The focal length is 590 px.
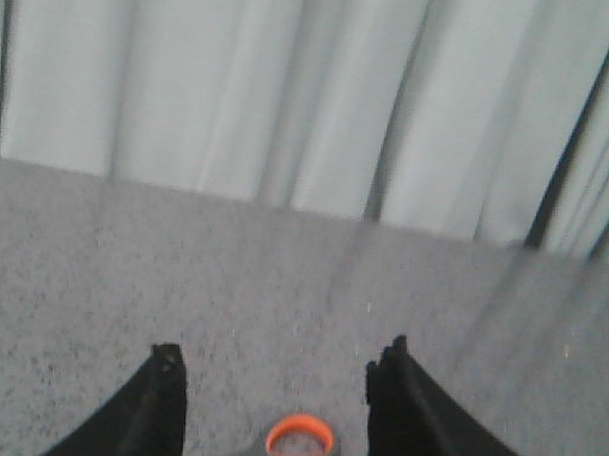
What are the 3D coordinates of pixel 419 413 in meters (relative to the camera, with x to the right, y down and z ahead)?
(0.017, 0.027, 0.088)

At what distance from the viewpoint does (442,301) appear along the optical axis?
568mm

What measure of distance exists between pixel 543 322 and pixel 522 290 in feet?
0.184

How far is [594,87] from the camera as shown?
2.363ft

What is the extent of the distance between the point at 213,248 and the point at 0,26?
265mm

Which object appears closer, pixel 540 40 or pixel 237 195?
pixel 237 195

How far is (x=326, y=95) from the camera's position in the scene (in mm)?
613

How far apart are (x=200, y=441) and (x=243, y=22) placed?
14.93 inches

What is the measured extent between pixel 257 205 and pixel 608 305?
1.325 ft

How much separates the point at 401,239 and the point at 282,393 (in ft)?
1.068

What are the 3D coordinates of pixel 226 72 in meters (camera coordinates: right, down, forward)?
(-0.075, -0.151, 0.567)

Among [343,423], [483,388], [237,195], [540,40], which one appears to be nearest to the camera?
[343,423]

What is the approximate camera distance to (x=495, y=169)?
759 mm

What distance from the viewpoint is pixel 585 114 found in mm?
734

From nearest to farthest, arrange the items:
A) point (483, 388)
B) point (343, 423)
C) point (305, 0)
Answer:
point (343, 423)
point (483, 388)
point (305, 0)

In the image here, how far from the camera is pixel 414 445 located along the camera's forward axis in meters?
0.088

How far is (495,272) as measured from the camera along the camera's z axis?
666 mm

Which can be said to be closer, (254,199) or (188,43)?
(188,43)

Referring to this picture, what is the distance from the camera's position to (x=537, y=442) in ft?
1.371

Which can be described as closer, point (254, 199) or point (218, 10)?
point (218, 10)

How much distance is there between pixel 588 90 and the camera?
71.3 cm

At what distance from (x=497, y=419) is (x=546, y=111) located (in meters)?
0.433

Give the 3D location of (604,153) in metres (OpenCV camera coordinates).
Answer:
(0.363, -0.090, 0.732)
